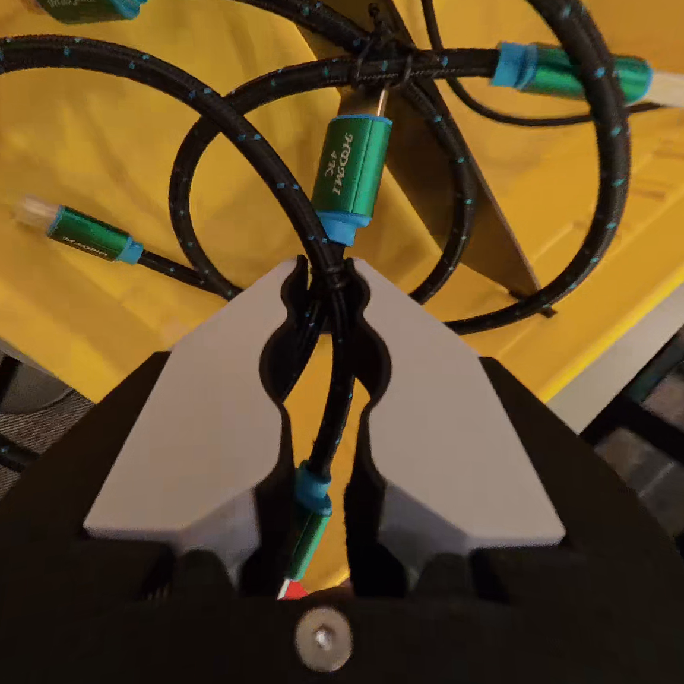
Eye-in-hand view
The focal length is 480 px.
- In this image, which is closer: the spot at pixel column 288, row 162 or the spot at pixel column 609, row 226?
- the spot at pixel column 609, row 226
- which of the spot at pixel column 345, row 227 and the spot at pixel column 324, row 630 does the camera see from farther away
- the spot at pixel column 345, row 227
- Does the gap between the lens and the spot at pixel column 303, row 8 exceed 4cm?
- yep
- Is the spot at pixel column 130, row 333 more than 10cm from where the picture was taken?
- yep
- How far is the spot at pixel column 78, row 546 from where the picture was taken? (in centimetres)
- 6.2cm
- Say how far the spot at pixel column 78, row 546 is from the spot at pixel column 303, row 8. (in centimetres)
- 11.8cm
